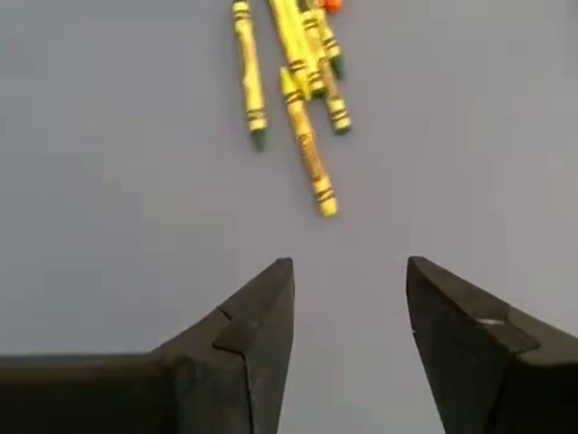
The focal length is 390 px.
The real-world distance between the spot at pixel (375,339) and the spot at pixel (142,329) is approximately 12.7 cm.
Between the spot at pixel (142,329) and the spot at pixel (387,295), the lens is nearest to the spot at pixel (142,329).
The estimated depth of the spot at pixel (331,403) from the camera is 21.3 cm.
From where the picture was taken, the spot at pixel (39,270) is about 18.0 cm away.
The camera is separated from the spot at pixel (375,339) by 22.8 cm.
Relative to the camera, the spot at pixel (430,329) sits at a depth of 8.8 cm.
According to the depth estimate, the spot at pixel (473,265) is 26.2 cm from the camera.
